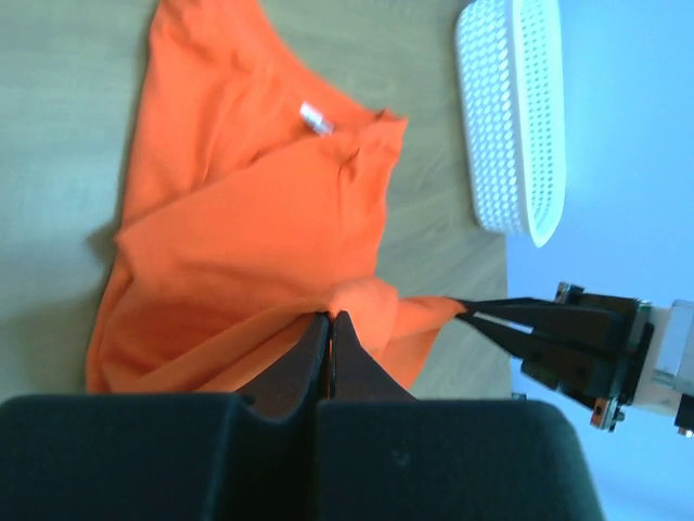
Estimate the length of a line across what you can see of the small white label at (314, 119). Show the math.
True span: about 3.0 cm
Edges: (301, 106), (329, 133)
Span in the image = sqrt((329 - 301)^2 + (133 - 106)^2) = 39 px
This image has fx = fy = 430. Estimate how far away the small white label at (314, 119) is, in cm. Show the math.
Depth = focal length * true span / span in the image = 430 * 3.0 / 39 = 33.1 cm
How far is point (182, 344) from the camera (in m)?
0.234
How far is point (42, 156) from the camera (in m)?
0.192
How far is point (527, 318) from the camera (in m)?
0.280
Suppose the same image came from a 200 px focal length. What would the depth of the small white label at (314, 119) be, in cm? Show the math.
Depth = focal length * true span / span in the image = 200 * 3.0 / 39 = 15.4 cm
